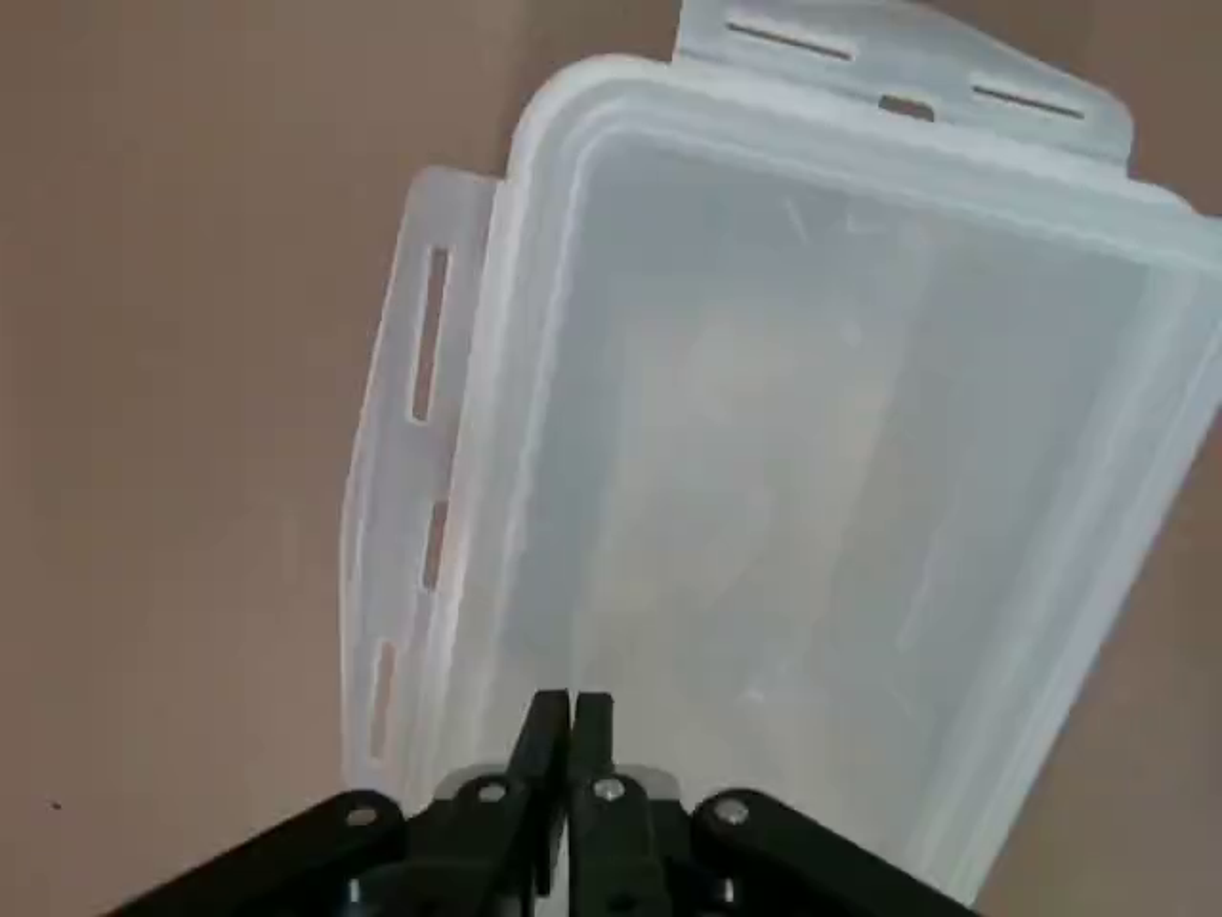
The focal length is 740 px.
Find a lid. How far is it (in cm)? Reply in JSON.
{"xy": [802, 419], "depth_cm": 27.9}
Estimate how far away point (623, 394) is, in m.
0.267
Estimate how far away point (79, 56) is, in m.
0.231
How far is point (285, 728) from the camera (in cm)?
32.0
